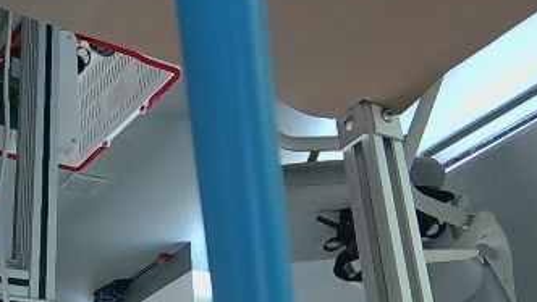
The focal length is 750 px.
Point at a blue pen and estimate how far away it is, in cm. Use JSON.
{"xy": [243, 180], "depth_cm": 11.2}
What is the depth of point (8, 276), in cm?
101.0
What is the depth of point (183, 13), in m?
0.111
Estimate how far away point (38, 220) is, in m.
1.057
